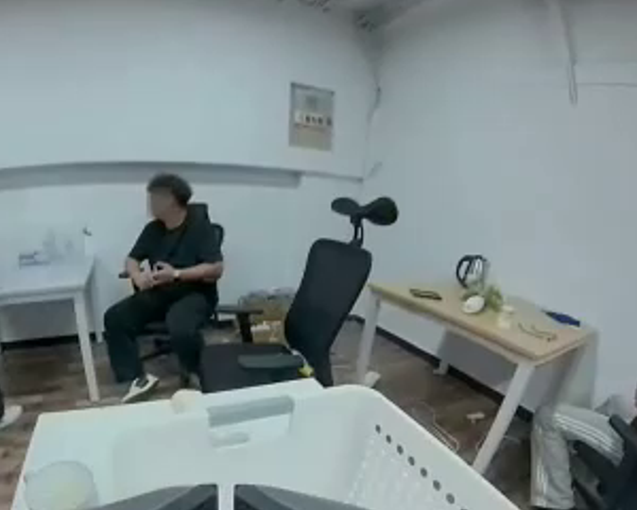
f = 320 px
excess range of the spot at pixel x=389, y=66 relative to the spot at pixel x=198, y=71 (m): 0.76
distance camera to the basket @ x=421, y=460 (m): 0.24
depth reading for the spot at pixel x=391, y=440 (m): 0.27
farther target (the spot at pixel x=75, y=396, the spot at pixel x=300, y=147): spot at pixel x=300, y=147
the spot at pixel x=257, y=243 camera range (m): 2.89
